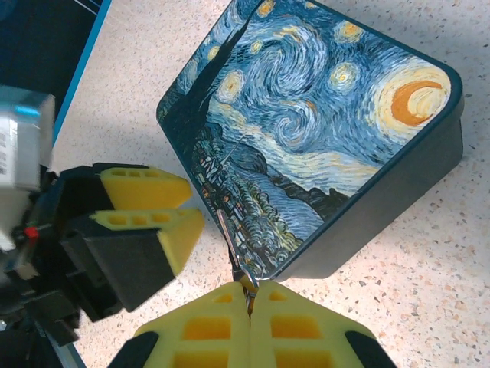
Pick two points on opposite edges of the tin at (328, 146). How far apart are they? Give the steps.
True size ≈ 18.3 cm
Edge pixels: (218, 20), (392, 220)
Size in pixels = sqrt((392 - 218)^2 + (220 - 20)^2) = 265 px
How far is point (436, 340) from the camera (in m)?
0.158
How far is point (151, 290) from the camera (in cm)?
17.2
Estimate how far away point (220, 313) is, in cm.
7.2
